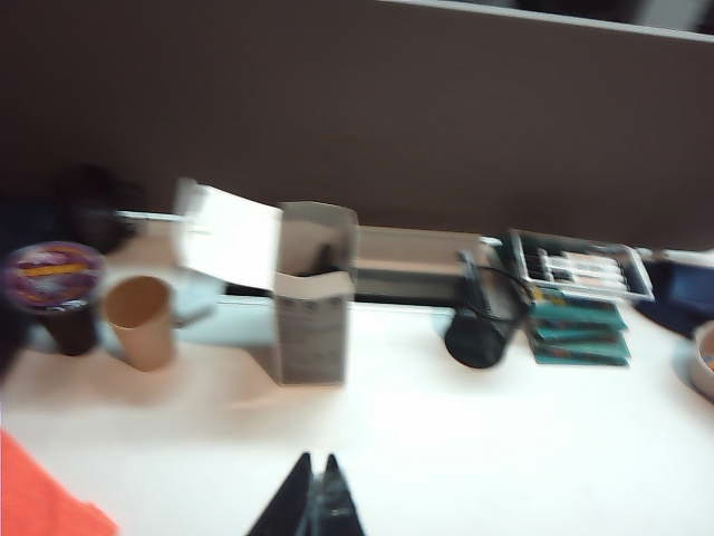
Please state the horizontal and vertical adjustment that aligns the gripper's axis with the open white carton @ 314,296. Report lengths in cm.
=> 4.4 cm to the left and 17.8 cm down
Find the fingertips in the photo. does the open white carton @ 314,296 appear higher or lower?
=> higher
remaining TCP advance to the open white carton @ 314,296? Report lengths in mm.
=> 346 mm
